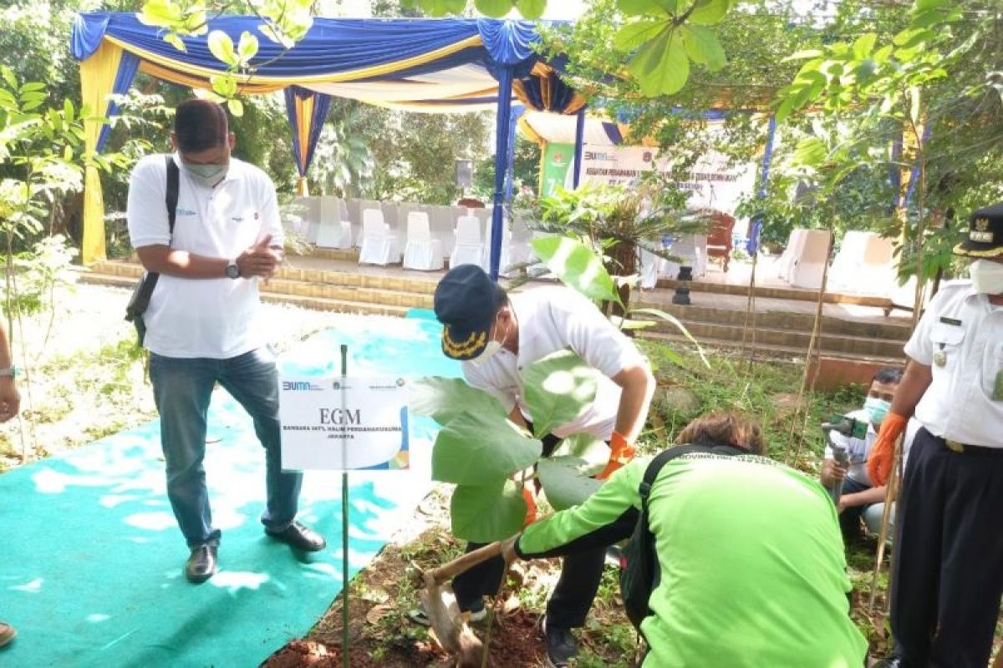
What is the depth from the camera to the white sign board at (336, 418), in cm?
169.1
